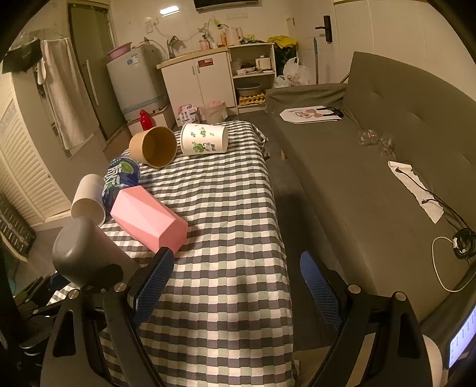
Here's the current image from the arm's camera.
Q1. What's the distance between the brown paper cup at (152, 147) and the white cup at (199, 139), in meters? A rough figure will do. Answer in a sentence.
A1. The distance of the brown paper cup at (152, 147) from the white cup at (199, 139) is about 0.12 meters.

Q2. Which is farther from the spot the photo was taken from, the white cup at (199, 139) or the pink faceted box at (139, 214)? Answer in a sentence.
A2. From the camera's viewpoint, the farther of the white cup at (199, 139) and the pink faceted box at (139, 214) is the white cup.

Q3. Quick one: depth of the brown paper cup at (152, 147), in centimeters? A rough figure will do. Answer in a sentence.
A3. The estimated depth of the brown paper cup at (152, 147) from the camera is 37 centimeters.

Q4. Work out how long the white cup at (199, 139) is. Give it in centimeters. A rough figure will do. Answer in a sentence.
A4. The estimate for the length of the white cup at (199, 139) is 9 centimeters.

